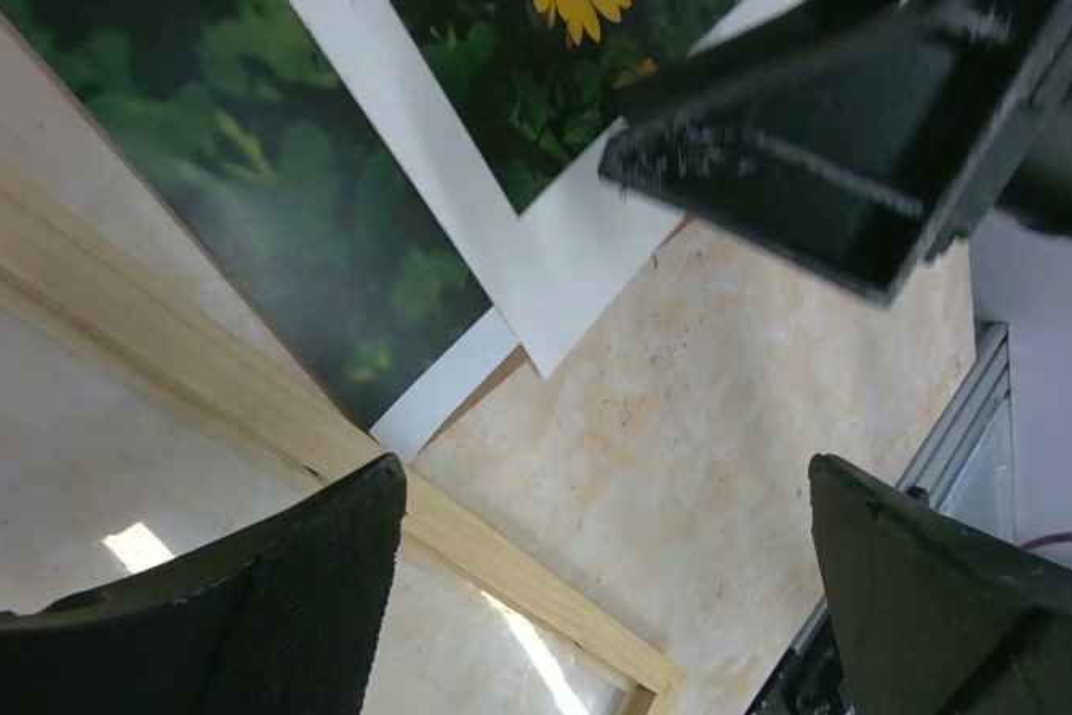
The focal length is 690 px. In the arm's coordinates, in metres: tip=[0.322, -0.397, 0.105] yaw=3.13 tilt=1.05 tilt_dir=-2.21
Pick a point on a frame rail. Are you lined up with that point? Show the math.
Frame rail: at (239, 400)
Spot straight below the gripper: (411, 429)
Gap right in the image ≈ -0.051 m
Gap up in the image ≈ 0.013 m
Image right, in the arm's axes = (cos(yaw), sin(yaw)) = (cos(3.13), sin(3.13)) = (-1.000, 0.012)
Image up, in the arm's axes = (-sin(yaw), cos(yaw)) = (-0.012, -1.000)
Move = gap right × image right + gap up × image up = -0.051 × (-1.000, 0.012) + 0.013 × (-0.012, -1.000) = (0.051, -0.014) m
Target = tip + move = (0.322, -0.397) + (0.051, -0.014) = (0.373, -0.411) m
Distance to move = √(0.051² + (-0.014)²) = 0.053 m
Lined up (within 0.02 m)? 0.053 ≥ 0.02, so no
